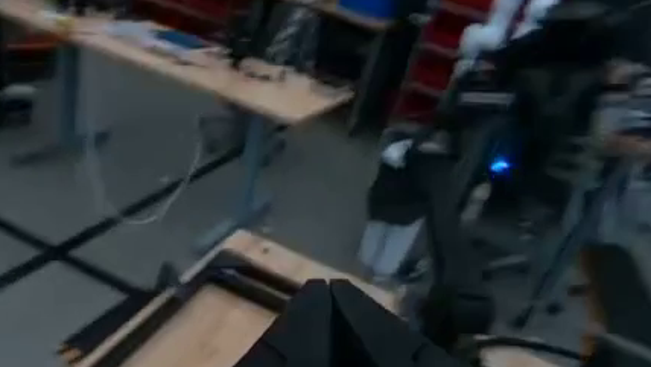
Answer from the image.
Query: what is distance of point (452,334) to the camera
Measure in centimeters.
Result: In camera coordinates, point (452,334) has a depth of 67.3 cm.
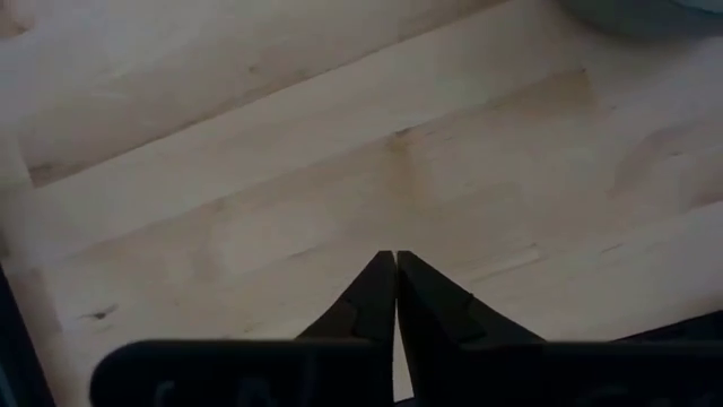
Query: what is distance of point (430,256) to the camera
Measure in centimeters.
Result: In camera coordinates, point (430,256) has a depth of 21.0 cm.
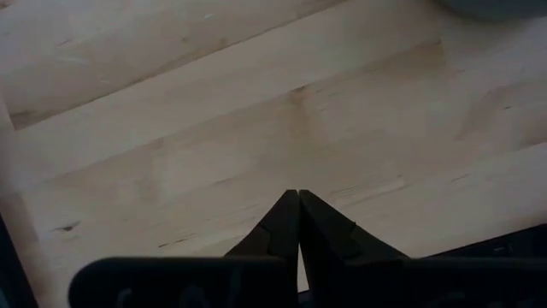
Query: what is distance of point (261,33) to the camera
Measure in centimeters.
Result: In camera coordinates, point (261,33) has a depth of 20.2 cm.
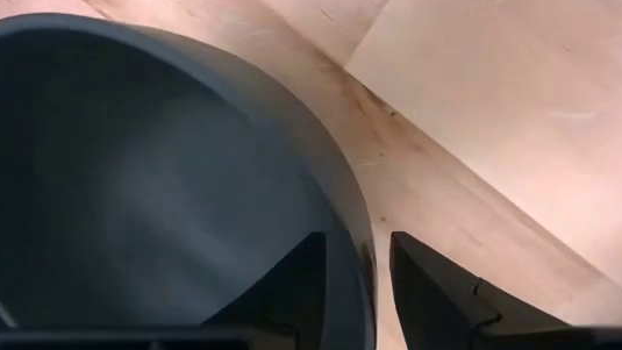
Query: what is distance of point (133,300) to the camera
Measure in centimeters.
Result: In camera coordinates, point (133,300) has a depth of 17.4 cm.
